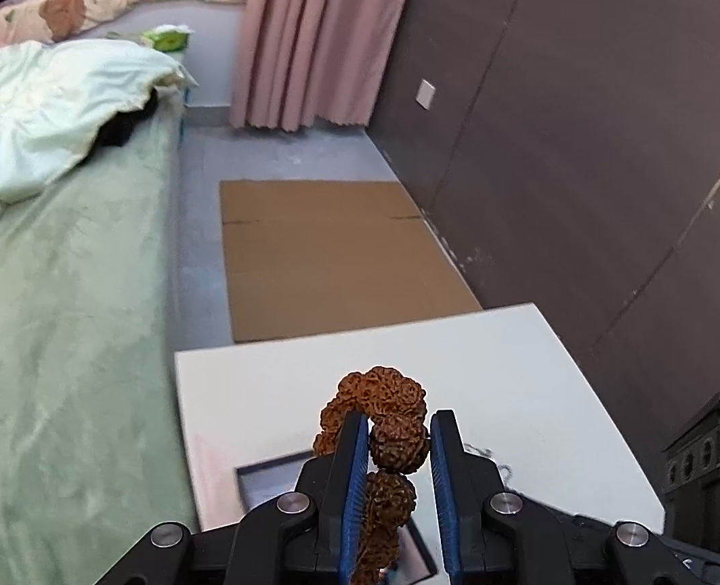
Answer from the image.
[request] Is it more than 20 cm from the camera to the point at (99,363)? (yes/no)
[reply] yes
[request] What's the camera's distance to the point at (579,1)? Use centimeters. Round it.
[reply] 72 cm
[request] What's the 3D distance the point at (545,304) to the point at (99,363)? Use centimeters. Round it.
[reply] 95 cm
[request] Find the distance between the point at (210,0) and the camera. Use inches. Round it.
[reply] 49 in
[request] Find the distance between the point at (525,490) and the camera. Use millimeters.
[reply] 345 mm
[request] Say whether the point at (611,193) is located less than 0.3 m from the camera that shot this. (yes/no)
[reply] no
